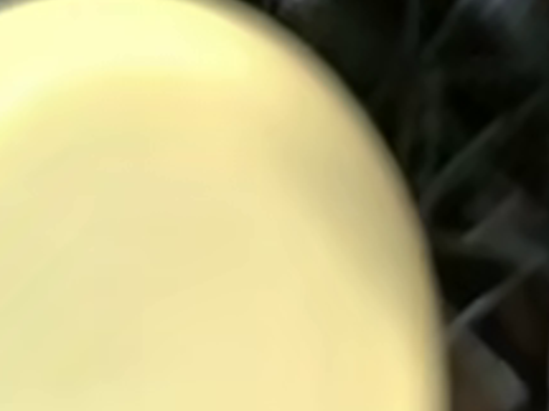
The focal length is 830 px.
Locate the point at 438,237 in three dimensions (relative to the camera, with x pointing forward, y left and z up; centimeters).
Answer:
(25.8, -5.2, -1.0)

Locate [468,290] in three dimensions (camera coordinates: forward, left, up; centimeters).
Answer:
(25.0, -6.0, -2.6)

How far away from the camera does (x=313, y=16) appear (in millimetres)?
290

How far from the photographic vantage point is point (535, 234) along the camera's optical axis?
0.243 metres

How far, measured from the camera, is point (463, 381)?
0.248 meters

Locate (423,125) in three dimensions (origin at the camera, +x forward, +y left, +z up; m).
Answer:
(0.266, -0.049, 0.026)

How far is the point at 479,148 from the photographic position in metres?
0.256

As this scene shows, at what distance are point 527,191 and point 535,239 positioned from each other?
0.050ft

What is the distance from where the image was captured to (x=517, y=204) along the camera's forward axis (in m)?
0.247

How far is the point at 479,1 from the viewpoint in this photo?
26.3 centimetres

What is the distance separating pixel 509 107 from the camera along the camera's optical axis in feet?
0.831

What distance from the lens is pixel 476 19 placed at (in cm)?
26.2

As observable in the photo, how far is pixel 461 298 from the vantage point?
0.824 ft
